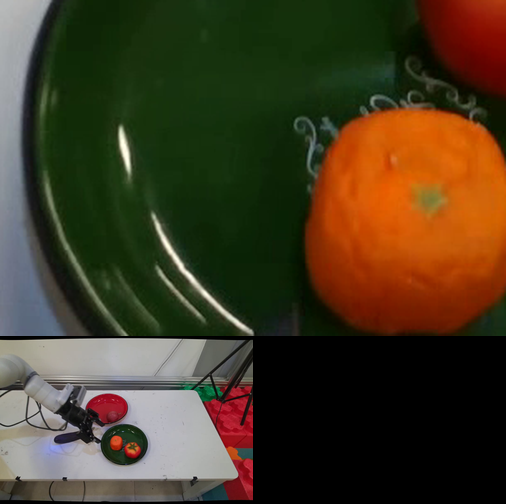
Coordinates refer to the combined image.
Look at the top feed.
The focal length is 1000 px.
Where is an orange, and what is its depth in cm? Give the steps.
Pixel: (413, 220)
Edges: (411, 106), (411, 335)
Span in pixels = 335 - 106 = 229 px
Real span ≈ 6.5 cm
Depth = focal length * real span / span in pixels = 1000 * 6.5 / 229 = 28.4 cm
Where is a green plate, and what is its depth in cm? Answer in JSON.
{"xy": [183, 93], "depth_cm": 33.5}
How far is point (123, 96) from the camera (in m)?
0.329
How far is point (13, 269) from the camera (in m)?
0.311
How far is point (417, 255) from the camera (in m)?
0.265
